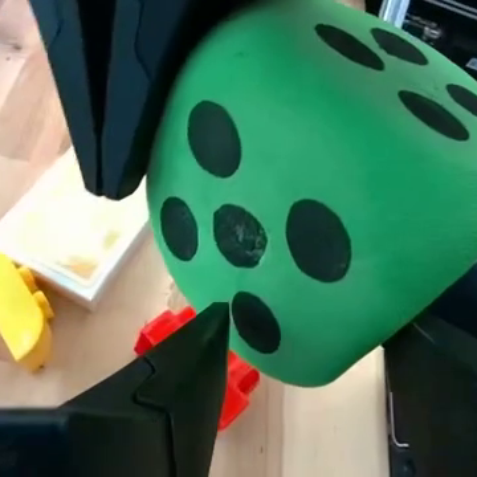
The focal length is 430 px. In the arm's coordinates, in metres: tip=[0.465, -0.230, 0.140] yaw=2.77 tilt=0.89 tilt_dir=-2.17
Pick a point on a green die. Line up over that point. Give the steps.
Green die: at (353, 199)
Where the gripper would land: (302, 317)
Error right in the image ~ -0.008 m (as if seen from straight overhead; perspective puts the point's pixel right of the landing spot)
Error up in the image ~ 0.003 m
Image right, in the arm's axes = (cos(yaw), sin(yaw)) = (cos(2.77), sin(2.77)) = (-0.932, 0.363)
Image up, in the arm's axes = (-sin(yaw), cos(yaw)) = (-0.363, -0.932)
Move = error right * image right + error up * image up = -0.008 * (-0.932, 0.363) + 0.003 * (-0.363, -0.932) = (0.006, -0.006) m
New position = tip + move = (0.465, -0.230) + (0.006, -0.006) = (0.471, -0.236) m
Length of the move = sqrt(0.006**2 + (-0.006)**2) = 0.008 m
Already lined up (within 0.02 m)? 0.008 < 0.02, so yes
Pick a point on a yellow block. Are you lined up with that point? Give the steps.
Yellow block: at (15, 298)
Where the gripper would land: (302, 317)
Error right in the image ~ -0.101 m
Error up in the image ~ 0.039 m
Image right, in the arm's axes = (cos(yaw), sin(yaw)) = (cos(2.77), sin(2.77)) = (-0.932, 0.363)
Image up, in the arm's axes = (-sin(yaw), cos(yaw)) = (-0.363, -0.932)
Move = error right * image right + error up * image up = -0.101 * (-0.932, 0.363) + 0.039 * (-0.363, -0.932) = (0.080, -0.073) m
New position = tip + move = (0.465, -0.230) + (0.080, -0.073) = (0.545, -0.303) m
Length of the move = sqrt(0.080**2 + (-0.073)**2) = 0.108 m
Lined up (within 0.02 m)? 0.108 >= 0.02, so no
